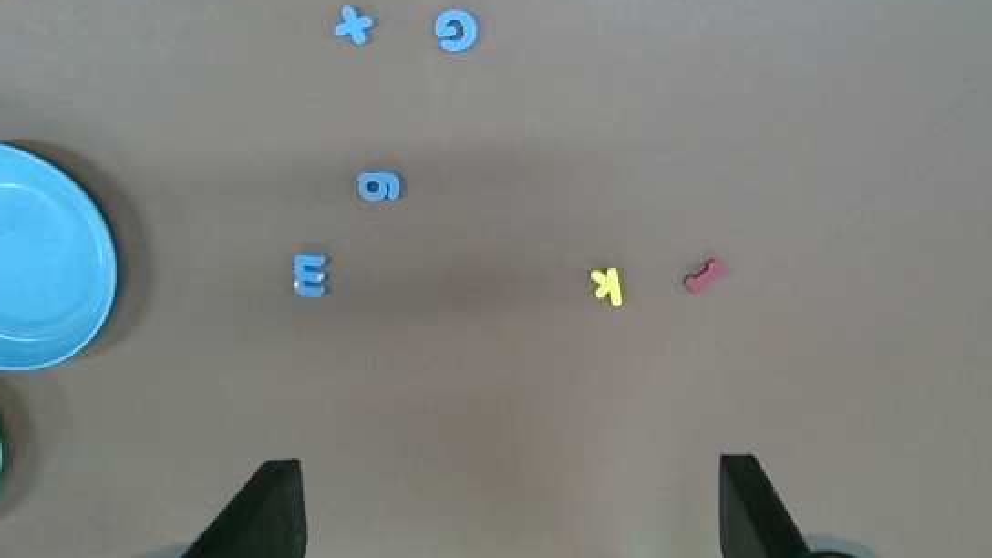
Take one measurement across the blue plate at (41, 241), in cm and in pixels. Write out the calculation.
True size ≈ 18.0 cm
Edges: (43, 161), (43, 367)
Apparent size = 367 - 161 = 206 px
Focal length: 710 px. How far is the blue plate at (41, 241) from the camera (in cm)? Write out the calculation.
Depth = focal length × true size / apparent size = 710 × 18.0 / 206 = 62.0 cm
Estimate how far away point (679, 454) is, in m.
0.64
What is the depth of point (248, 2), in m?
0.56
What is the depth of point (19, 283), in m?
0.61
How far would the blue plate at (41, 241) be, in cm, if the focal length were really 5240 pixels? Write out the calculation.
Depth = focal length × true size / apparent size = 5240 × 18.0 / 206 = 457.9 cm
